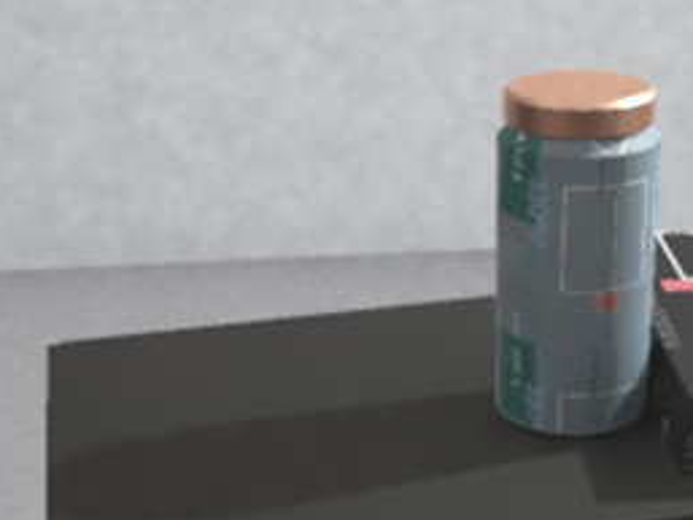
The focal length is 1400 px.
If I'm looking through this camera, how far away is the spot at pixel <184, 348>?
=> 0.69m
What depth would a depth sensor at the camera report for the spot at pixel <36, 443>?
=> 2.81m
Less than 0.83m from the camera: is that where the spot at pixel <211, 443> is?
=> yes
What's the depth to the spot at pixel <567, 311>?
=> 0.56m
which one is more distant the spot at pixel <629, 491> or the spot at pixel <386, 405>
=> the spot at pixel <386, 405>
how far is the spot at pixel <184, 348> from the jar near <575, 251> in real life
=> 0.23m
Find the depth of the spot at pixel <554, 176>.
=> 0.54m
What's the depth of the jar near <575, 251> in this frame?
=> 0.55m
